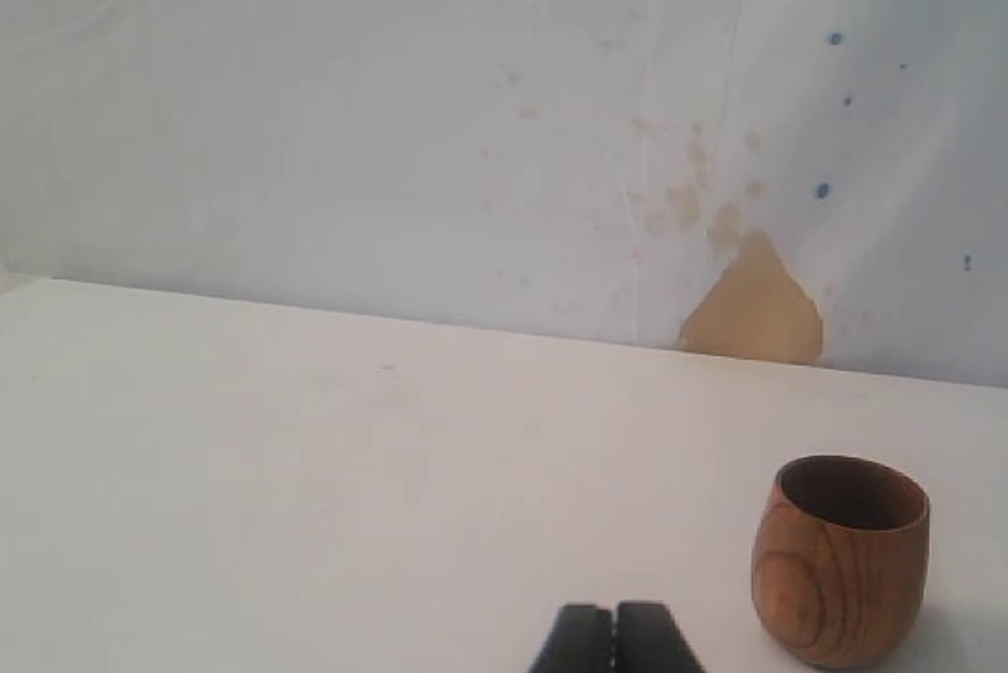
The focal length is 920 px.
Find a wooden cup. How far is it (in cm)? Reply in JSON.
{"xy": [844, 533], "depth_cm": 30.4}
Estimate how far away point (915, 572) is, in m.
0.316
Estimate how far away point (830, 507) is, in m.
0.359
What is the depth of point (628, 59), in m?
0.549
